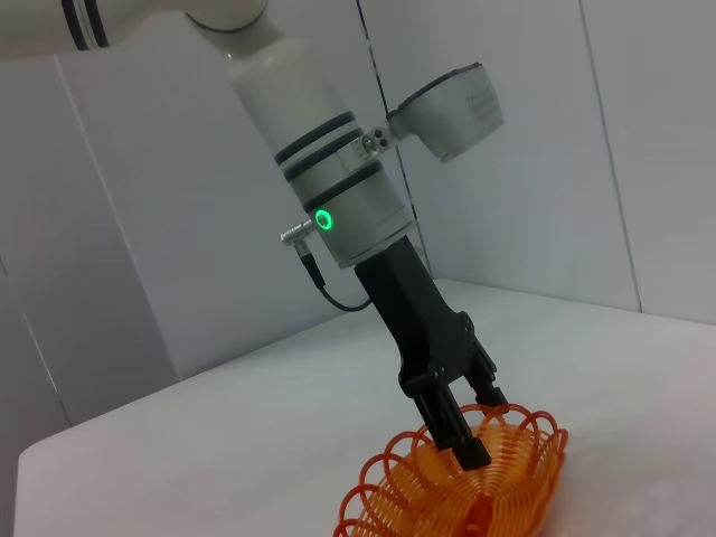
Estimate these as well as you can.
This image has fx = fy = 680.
distance from camera to the basket at <470, 492>? Not visible? Then just say 'skip'. 46.0 cm
